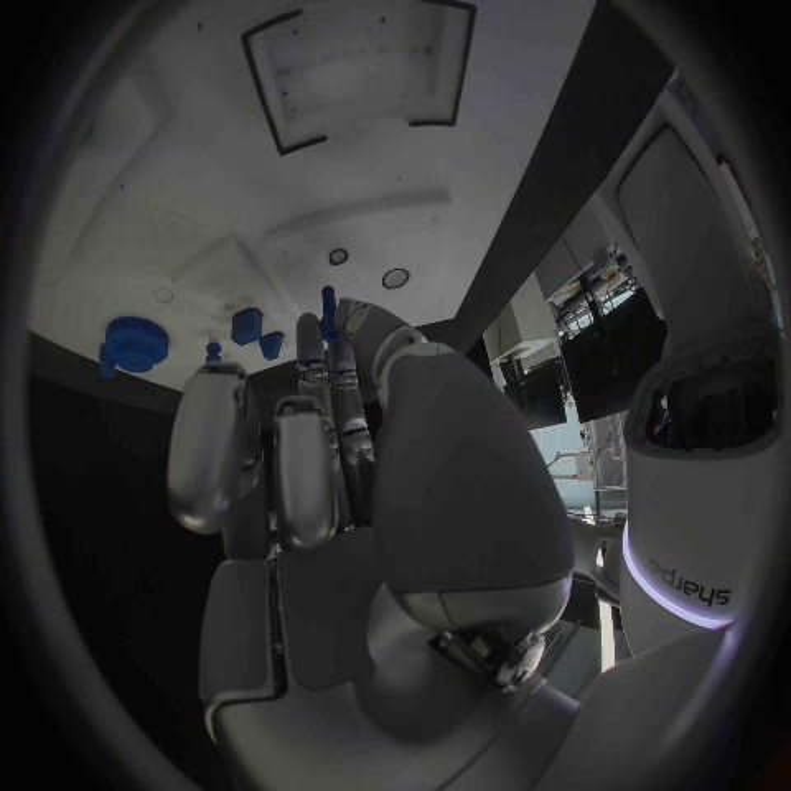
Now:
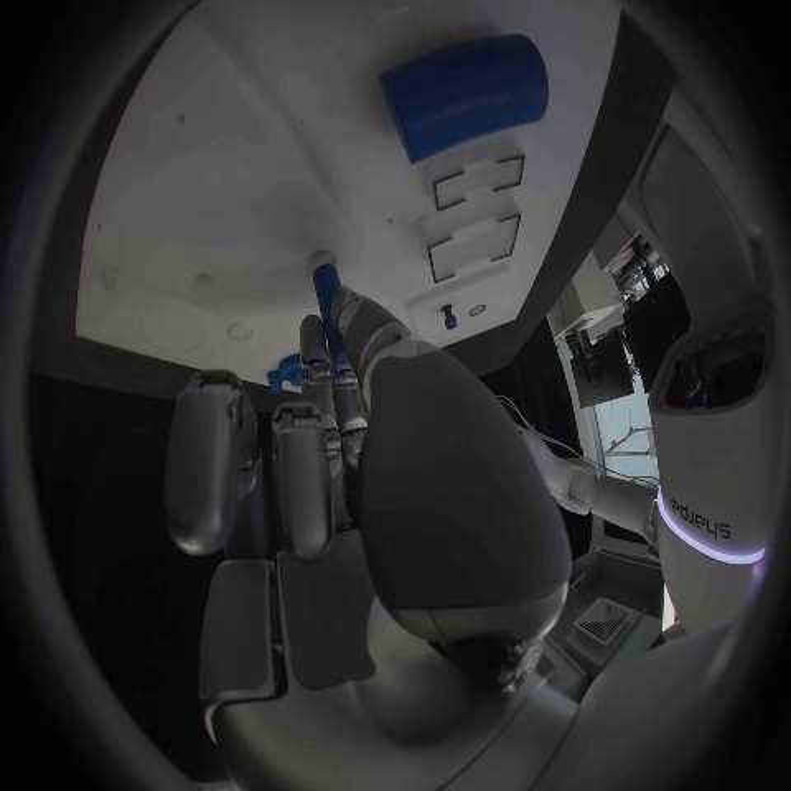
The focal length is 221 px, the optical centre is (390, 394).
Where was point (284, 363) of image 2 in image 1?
[111, 332]
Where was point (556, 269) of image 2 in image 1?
[518, 244]
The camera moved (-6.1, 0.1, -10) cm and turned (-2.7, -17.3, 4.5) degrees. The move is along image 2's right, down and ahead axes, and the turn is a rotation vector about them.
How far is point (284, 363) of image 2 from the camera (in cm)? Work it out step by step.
In image 1: (111, 332)
Lens distortion: too large to triangulate
Depth by eye ≈ 24.7 cm
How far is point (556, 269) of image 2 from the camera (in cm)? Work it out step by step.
In image 1: (518, 244)
Lens distortion: too large to triangulate
Depth by eye ≈ 21.5 cm
